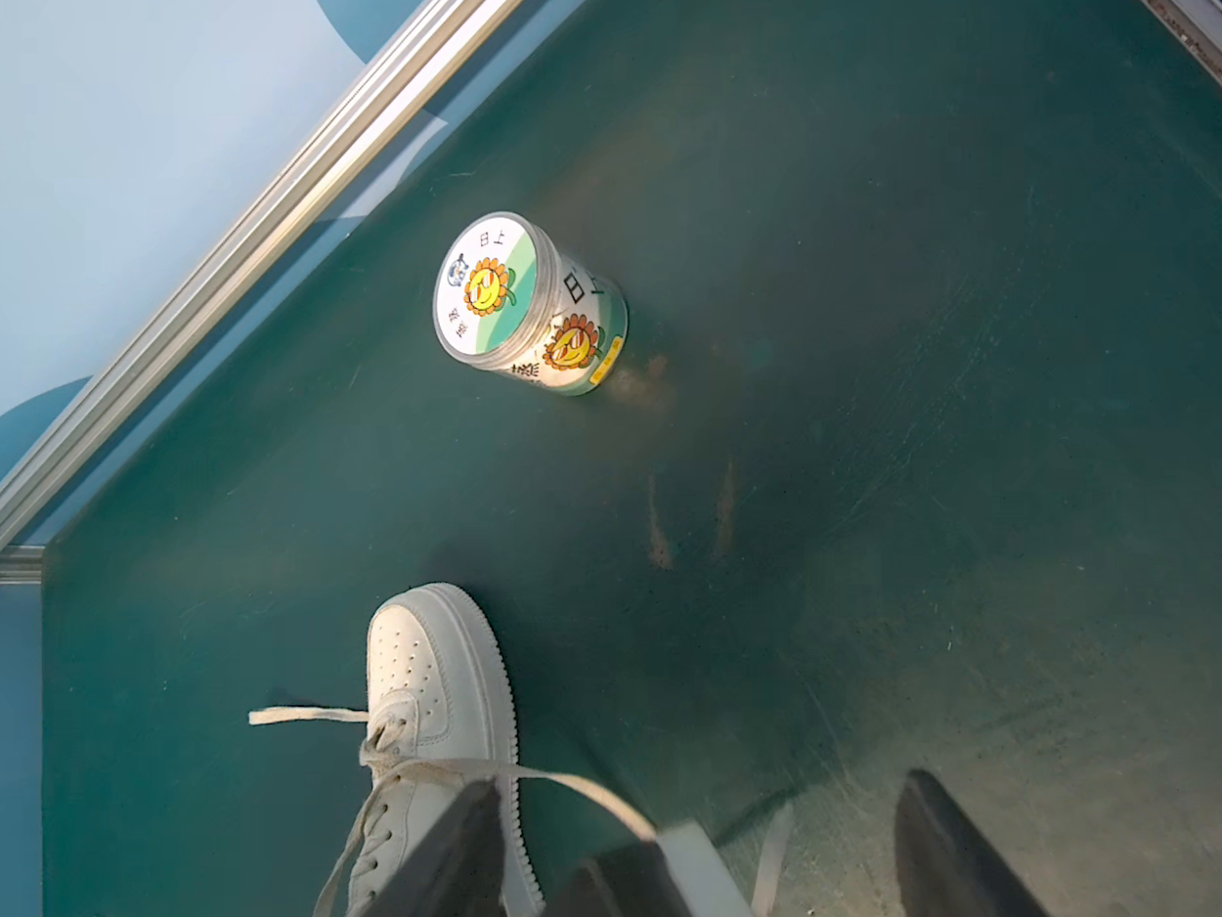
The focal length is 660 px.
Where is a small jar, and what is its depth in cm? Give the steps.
Location: (526, 318)
Edge pixels: (443, 265), (619, 353)
Apparent span = √((619 − 443)² + (353 − 265)²) = 197 px
Actual span ≈ 11.4 cm
Distance from the camera = focal length × actual span / apparent span = 660 × 11.4 / 197 = 38.2 cm
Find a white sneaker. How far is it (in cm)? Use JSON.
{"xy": [441, 713], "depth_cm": 37.9}
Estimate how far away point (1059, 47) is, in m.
0.330
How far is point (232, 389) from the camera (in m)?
0.654
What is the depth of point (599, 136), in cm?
47.2
